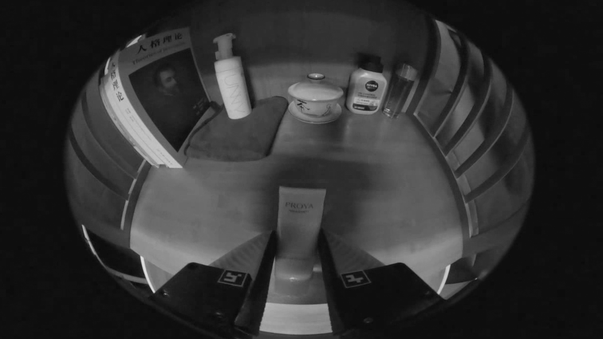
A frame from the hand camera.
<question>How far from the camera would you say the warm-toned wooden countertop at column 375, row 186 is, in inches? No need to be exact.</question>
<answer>7</answer>
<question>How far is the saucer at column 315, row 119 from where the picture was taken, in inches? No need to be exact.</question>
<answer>9</answer>
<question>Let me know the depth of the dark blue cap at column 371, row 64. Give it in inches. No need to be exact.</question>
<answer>7</answer>
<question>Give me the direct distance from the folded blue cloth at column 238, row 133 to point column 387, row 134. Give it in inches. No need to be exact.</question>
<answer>9</answer>
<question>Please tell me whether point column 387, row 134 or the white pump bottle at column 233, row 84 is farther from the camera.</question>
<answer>point column 387, row 134</answer>
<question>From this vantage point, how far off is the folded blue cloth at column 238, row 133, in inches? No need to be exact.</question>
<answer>8</answer>
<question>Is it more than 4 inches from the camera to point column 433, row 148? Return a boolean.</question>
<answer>true</answer>
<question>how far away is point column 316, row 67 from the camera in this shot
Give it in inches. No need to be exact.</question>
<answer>8</answer>
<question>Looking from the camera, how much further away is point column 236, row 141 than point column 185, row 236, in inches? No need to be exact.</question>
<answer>3</answer>
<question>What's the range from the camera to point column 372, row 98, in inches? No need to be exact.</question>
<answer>9</answer>
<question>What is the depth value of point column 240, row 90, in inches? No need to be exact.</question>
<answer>8</answer>
